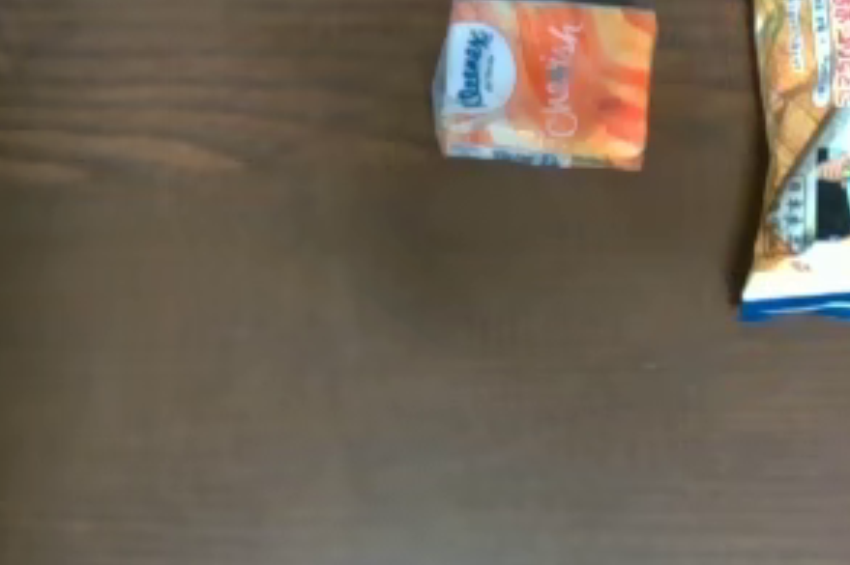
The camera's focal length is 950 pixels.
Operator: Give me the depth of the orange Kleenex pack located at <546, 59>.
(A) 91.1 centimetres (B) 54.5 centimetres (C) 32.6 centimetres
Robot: (C) 32.6 centimetres
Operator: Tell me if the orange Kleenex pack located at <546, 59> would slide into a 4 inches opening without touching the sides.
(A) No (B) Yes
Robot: (B) Yes
